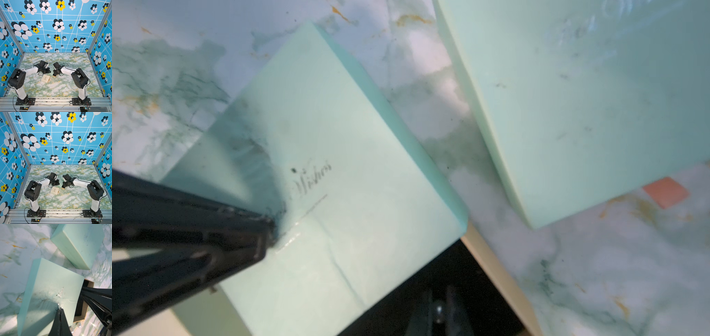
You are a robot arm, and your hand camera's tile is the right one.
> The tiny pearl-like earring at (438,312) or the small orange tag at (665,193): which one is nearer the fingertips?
The tiny pearl-like earring.
